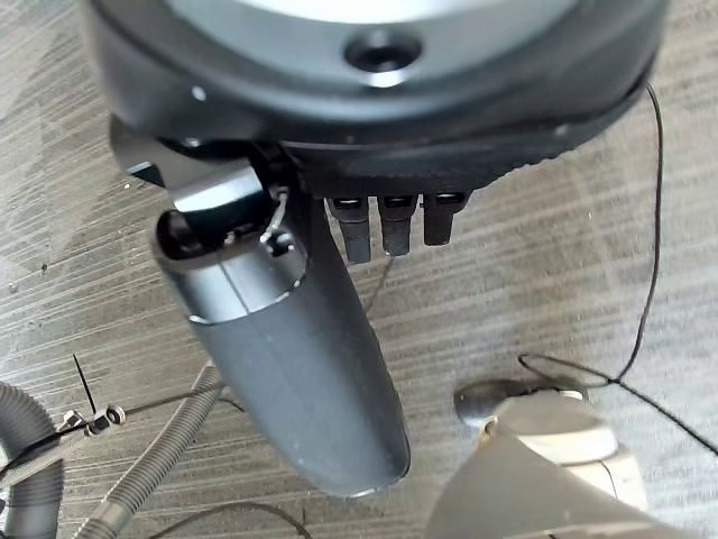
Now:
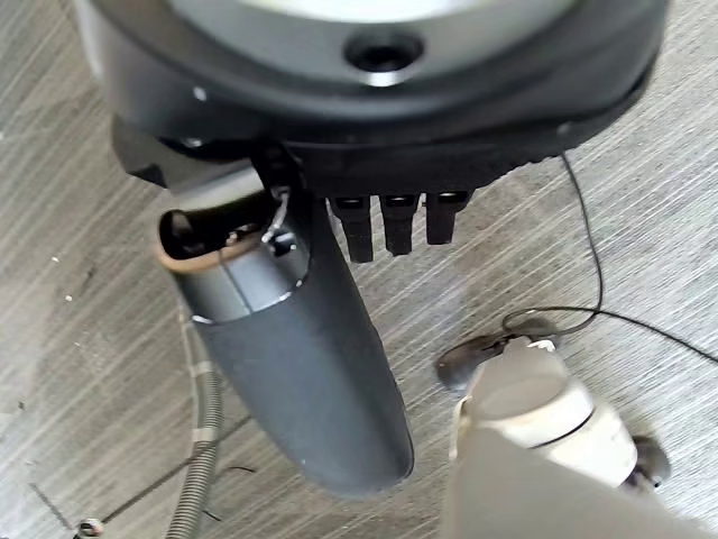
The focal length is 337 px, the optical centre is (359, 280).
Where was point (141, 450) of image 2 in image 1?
[145, 352]
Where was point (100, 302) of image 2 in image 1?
[155, 201]
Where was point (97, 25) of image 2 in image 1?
on the gripper
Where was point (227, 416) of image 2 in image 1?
hidden
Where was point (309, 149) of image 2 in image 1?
on the gripper
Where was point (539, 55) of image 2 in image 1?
on the gripper
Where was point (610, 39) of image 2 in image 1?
on the gripper
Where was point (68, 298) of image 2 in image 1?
[125, 185]
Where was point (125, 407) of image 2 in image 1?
[144, 306]
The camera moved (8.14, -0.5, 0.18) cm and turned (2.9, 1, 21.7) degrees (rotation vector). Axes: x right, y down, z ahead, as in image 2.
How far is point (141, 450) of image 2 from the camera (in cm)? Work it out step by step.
In image 1: (145, 352)
Lens distortion: small
Corrected for the turn = (145, 352) rotated by (-2.9, -1, -21.7) degrees = (179, 448)
Parallax in x = 179 - 141 = 38 px
Pixels from centre = 179 - 359 = -180 px
Depth = (focal length · move right - pixels from centre · move ahead) / parallax = (337 · 8.14 - (-180) · 0.18) / 38 = (2743.18 - (-32.4)) / 38 = 2775.58 / 38 = 73.0 cm
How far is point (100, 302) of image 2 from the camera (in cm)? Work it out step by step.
In image 1: (155, 201)
Lens distortion: small
Corrected for the turn = (155, 201) rotated by (-2.9, -1, -21.7) degrees = (136, 300)
Parallax in x = 136 - 100 = 36 px
Pixels from centre = 136 - 359 = -223 px
Depth = (focal length · move right - pixels from centre · move ahead) / parallax = (337 · 8.14 - (-223) · 0.18) / 36 = (2743.18 - (-40.14)) / 36 = 2783.32 / 36 = 77.3 cm
